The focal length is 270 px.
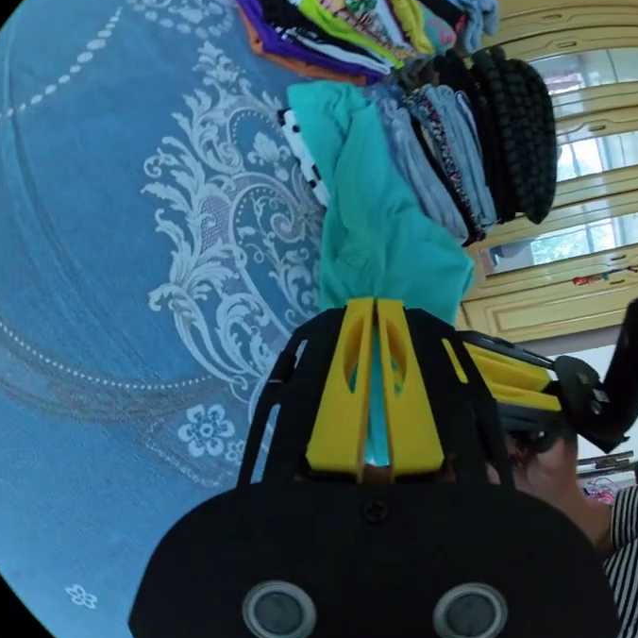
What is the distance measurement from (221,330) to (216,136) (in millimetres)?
317

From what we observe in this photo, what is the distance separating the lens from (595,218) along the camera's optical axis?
1215mm

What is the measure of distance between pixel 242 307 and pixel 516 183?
1054mm

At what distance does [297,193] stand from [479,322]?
2485 millimetres

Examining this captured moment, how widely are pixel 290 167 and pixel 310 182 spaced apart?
0.055m

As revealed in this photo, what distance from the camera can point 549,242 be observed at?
5.229 ft

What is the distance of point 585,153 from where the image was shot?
1017 millimetres

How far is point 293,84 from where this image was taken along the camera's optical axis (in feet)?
1.707

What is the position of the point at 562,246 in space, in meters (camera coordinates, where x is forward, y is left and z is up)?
(1.542, -1.992, 0.610)

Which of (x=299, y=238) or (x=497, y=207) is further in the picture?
(x=497, y=207)

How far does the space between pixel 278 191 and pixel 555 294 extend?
8.305 ft

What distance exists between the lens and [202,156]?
355 mm

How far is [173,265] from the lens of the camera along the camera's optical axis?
31.9cm

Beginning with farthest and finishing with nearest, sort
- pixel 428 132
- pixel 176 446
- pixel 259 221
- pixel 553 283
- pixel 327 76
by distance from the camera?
pixel 553 283 > pixel 428 132 > pixel 327 76 > pixel 259 221 > pixel 176 446

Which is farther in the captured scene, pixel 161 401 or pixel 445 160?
pixel 445 160

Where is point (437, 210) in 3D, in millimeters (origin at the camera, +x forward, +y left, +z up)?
(961, -473, 449)

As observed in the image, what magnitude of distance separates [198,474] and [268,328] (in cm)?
23.1

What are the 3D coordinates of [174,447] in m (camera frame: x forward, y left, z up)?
(0.280, 0.179, -0.151)

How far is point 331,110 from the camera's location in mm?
474

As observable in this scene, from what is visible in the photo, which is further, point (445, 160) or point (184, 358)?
point (445, 160)

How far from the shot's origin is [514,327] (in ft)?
7.106

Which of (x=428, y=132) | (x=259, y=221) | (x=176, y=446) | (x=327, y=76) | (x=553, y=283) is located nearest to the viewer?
(x=176, y=446)

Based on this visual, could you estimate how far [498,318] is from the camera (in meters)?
2.201
